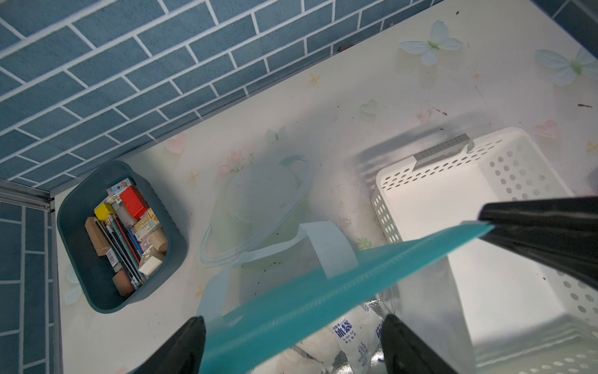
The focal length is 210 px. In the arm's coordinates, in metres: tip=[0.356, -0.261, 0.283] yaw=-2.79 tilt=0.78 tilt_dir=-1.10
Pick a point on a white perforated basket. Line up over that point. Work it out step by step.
White perforated basket: at (530, 312)
Going straight down, the gripper lands at: (312, 283)
Gap right in the picture ~ 0.310 m
Gap up in the picture ~ -0.036 m
Picture right, in the arm's axes = (cos(yaw), sin(yaw)) = (cos(-2.79), sin(-2.79)) = (-0.939, -0.344)
Picture up, in the arm's axes = (-sin(yaw), cos(yaw)) = (0.344, -0.939)
Move = gap right * picture right + gap up * picture up = 0.310 * (-0.939, -0.344) + (-0.036) * (0.344, -0.939) = (-0.303, -0.073) m
Goal = tip + move = (0.356, -0.261) + (-0.303, -0.073) = (0.053, -0.334) m
Distance to move = sqrt((-0.303)**2 + (-0.073)**2) = 0.312 m
Lined up before moving (within 0.02 m)? 0.312 >= 0.02, so no
